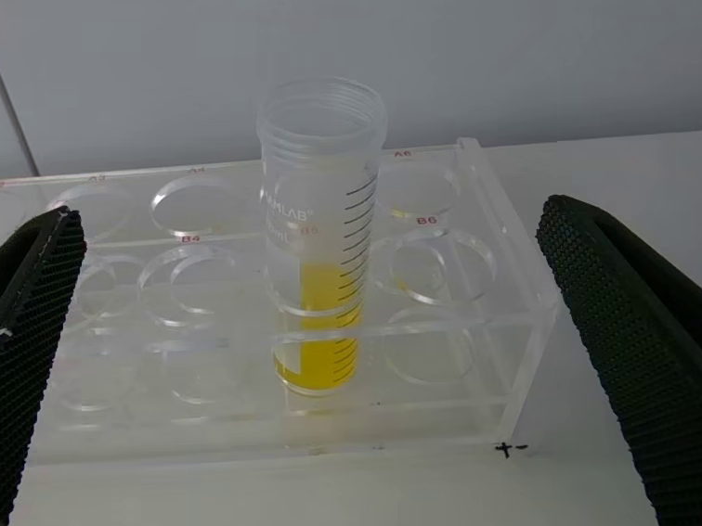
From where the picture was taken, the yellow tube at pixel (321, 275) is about 156 millimetres away.
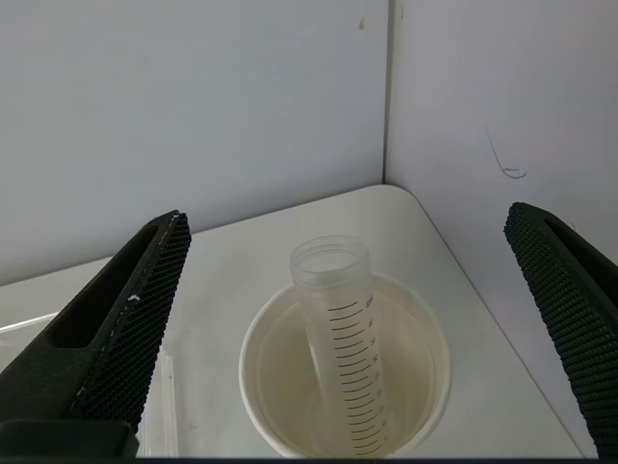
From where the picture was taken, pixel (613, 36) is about 125 millimetres away.
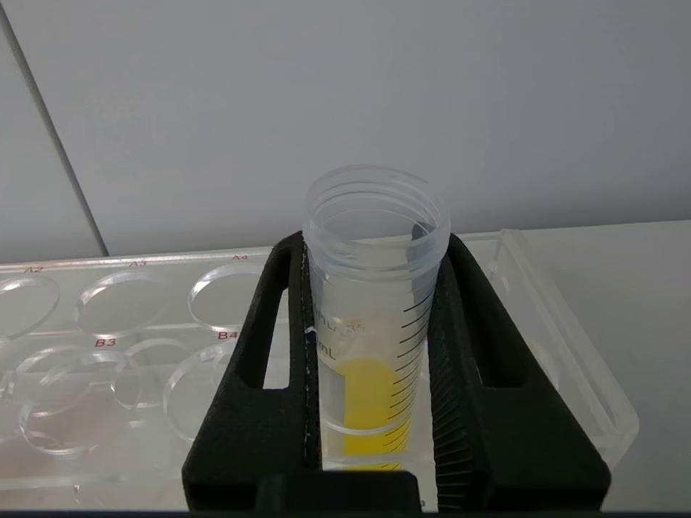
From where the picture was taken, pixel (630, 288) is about 250 millimetres away.
